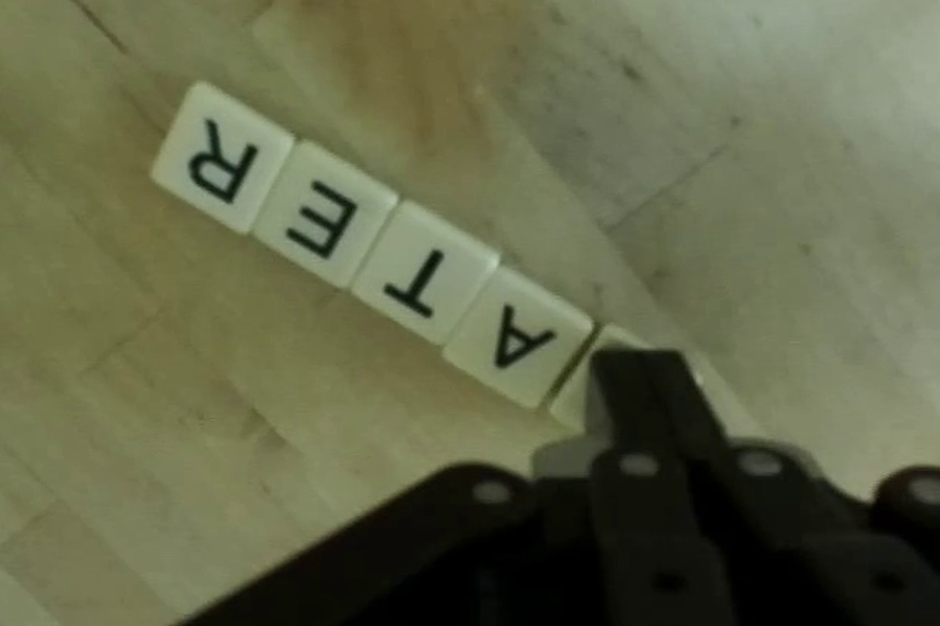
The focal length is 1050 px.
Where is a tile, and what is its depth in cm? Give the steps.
Location: (223, 156)
Edges: (171, 127), (270, 186)
Apparent span = √((270 − 171)² + (186 − 127)²) = 115 px
Actual span ≈ 1.8 cm
Depth = focal length × actual span ÷ apparent span = 1050 × 1.8 ÷ 115 = 16.4 cm
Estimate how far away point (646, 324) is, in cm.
17.2
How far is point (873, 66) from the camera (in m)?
0.151
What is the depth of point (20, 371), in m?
0.196
